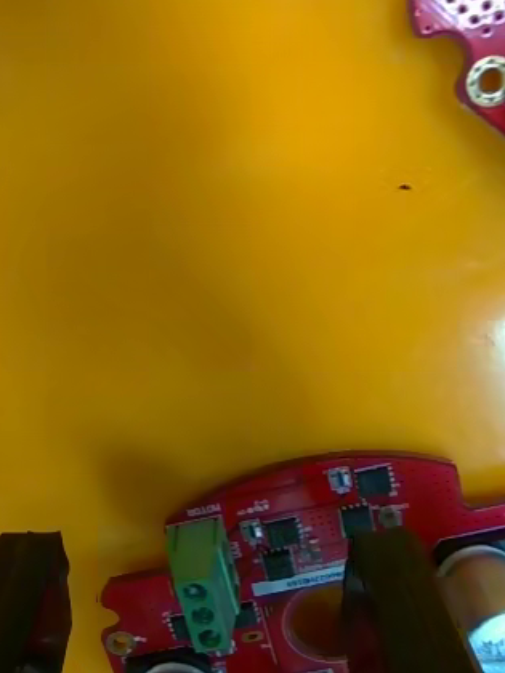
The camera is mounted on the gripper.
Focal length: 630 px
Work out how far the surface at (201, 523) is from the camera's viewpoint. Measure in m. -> 0.118m.
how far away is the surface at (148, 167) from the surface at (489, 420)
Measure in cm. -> 7.4cm.
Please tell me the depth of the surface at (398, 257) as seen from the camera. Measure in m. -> 0.096m.
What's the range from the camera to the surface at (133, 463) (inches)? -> 4.5in.
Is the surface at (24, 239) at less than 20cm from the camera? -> Yes.
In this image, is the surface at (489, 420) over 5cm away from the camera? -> Yes.
